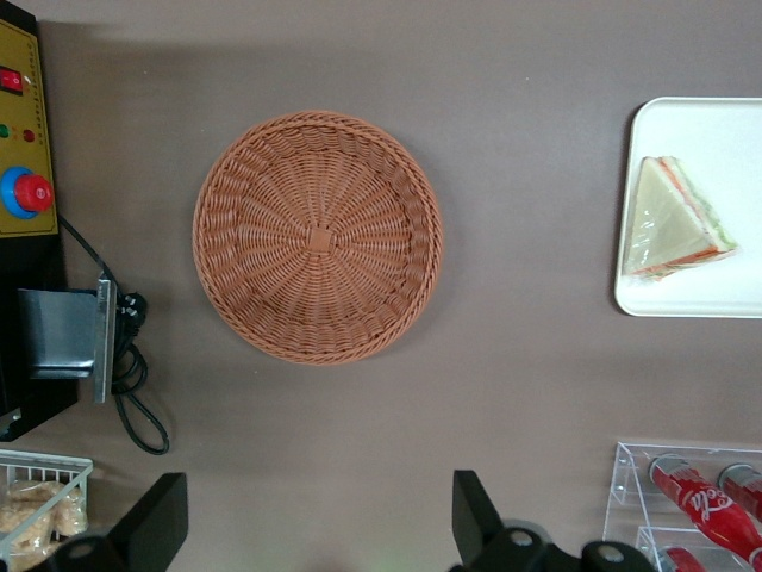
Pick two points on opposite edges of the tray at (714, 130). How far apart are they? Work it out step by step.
Physical span ≈ 27.2 cm
Edge pixels: (687, 97), (687, 317)
Span in pixels = 317 − 97 = 220 px
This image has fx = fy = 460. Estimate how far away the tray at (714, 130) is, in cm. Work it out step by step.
Distance from the camera = focal length × physical span ÷ span in pixels = 460 × 27.2 ÷ 220 = 56.9 cm
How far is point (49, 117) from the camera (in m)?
0.572
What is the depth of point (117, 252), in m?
0.599
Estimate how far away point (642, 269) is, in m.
0.572
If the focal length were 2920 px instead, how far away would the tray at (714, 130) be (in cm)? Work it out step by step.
Distance from the camera = focal length × physical span ÷ span in pixels = 2920 × 27.2 ÷ 220 = 361.0 cm
